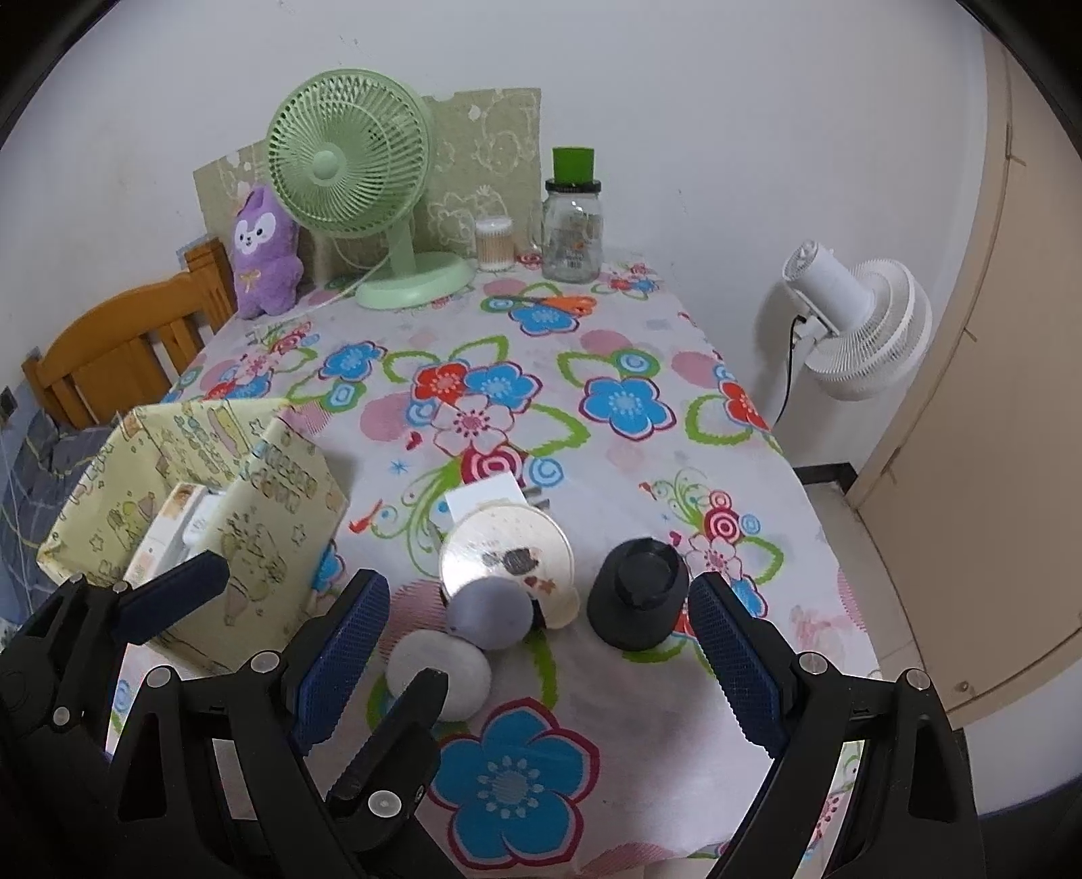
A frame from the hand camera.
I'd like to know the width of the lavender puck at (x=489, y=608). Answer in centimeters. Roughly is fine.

about 4 cm

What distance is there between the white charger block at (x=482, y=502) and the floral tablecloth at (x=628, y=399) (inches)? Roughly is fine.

about 7 in

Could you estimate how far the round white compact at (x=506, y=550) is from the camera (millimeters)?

about 223 mm

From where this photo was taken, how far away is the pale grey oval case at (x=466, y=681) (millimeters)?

about 181 mm

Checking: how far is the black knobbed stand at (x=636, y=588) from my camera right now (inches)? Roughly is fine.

about 9 in

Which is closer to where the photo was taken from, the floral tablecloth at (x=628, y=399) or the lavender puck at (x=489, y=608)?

the lavender puck

